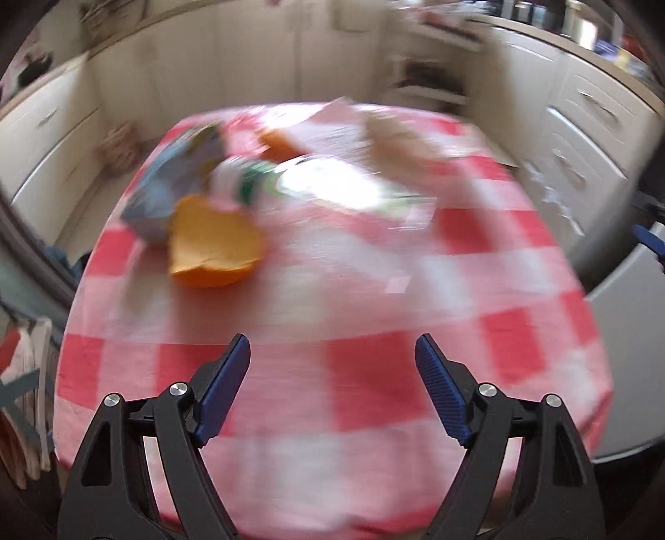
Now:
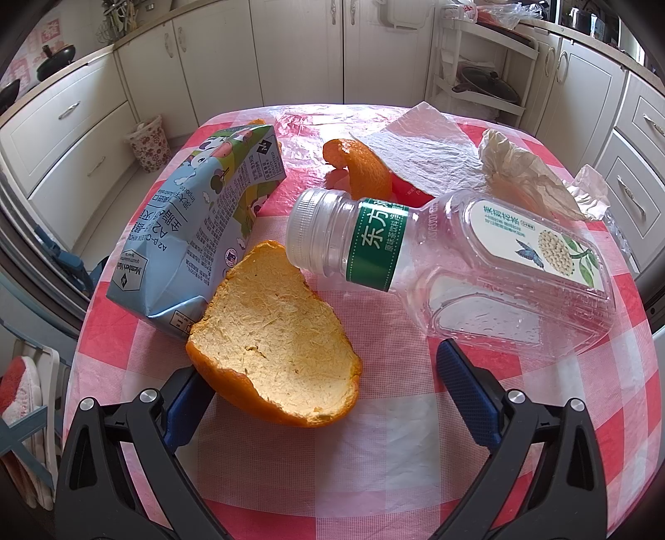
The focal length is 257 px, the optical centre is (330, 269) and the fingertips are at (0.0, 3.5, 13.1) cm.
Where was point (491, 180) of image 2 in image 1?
[375, 143]
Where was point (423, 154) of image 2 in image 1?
[329, 133]
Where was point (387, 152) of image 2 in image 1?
[301, 134]
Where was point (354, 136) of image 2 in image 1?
[284, 126]
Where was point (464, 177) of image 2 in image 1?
[351, 143]
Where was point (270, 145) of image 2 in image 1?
[221, 134]
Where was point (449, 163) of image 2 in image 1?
[347, 136]
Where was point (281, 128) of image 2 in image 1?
[233, 125]
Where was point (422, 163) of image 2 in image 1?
[325, 138]
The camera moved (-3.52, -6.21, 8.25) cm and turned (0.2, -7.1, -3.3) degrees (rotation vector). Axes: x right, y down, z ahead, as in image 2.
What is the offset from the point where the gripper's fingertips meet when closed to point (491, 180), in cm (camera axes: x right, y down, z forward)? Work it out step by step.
In image 1: (375, 143)
Lens distortion: too large to triangulate
Estimated depth ≈ 14.5 cm
Right of the camera ≈ 11.2 cm
Down from the camera ≈ -6.2 cm
From the fingertips = (right, down, depth) − fingertips = (11.2, -6.2, 14.5) − (0.0, 3.5, 13.1) = (11.2, -9.7, 1.4) cm
Between the fingers? no
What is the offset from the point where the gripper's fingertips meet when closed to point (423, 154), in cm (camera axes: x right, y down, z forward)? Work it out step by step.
In image 1: (329, 133)
Lens distortion: too large to triangulate
Estimated depth ≈ 18.1 cm
Right of the camera ≈ 7.4 cm
Down from the camera ≈ -9.2 cm
From the fingertips = (right, down, depth) − fingertips = (7.4, -9.2, 18.1) − (0.0, 3.5, 13.1) = (7.4, -12.7, 5.0) cm
Between the fingers? no
